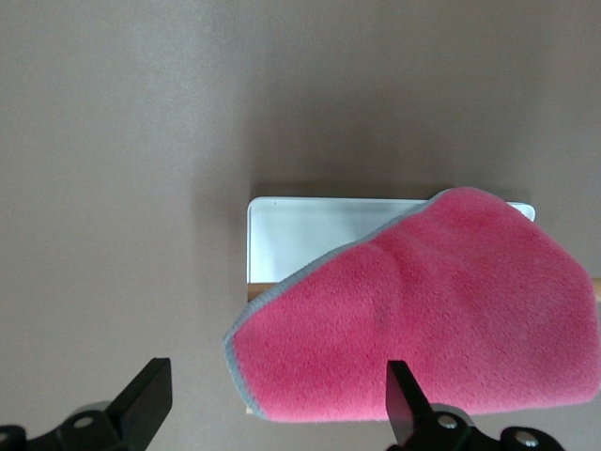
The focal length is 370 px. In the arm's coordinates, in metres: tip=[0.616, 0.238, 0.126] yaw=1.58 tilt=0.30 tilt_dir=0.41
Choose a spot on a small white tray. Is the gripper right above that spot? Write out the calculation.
Small white tray: pixel (293, 230)
Where the gripper would land: (279, 357)
Offset right in the picture ≈ 0.019 m
Offset up in the picture ≈ 0.016 m
Picture right, in the arm's axes = (cos(yaw), sin(yaw)) = (cos(1.58), sin(1.58)) = (-0.009, 1.000)
Picture up, in the arm's axes = (-sin(yaw), cos(yaw)) = (-1.000, -0.009)
Move = offset right · picture right + offset up · picture up = 0.019 · (-0.009, 1.000) + 0.016 · (-1.000, -0.009) = (-0.016, 0.019) m
Target = tip + move = (0.616, 0.238) + (-0.016, 0.019) = (0.600, 0.257) m
Distance to move = √((-0.016)² + 0.019²) = 0.025 m
Lined up (within 0.02 m)? 0.025 ≥ 0.02, so no
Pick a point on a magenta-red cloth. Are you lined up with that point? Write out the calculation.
Magenta-red cloth: pixel (462, 291)
Where the gripper would land: (279, 357)
Offset right in the picture ≈ 0.099 m
Offset up in the picture ≈ 0.015 m
Picture right, in the arm's axes = (cos(yaw), sin(yaw)) = (cos(1.58), sin(1.58)) = (-0.009, 1.000)
Picture up, in the arm's axes = (-sin(yaw), cos(yaw)) = (-1.000, -0.009)
Move = offset right · picture right + offset up · picture up = 0.099 · (-0.009, 1.000) + 0.015 · (-1.000, -0.009) = (-0.016, 0.099) m
Target = tip + move = (0.616, 0.238) + (-0.016, 0.099) = (0.600, 0.337) m
Distance to move = √((-0.016)² + 0.099²) = 0.100 m
Lined up (within 0.02 m)? 0.100 ≥ 0.02, so no
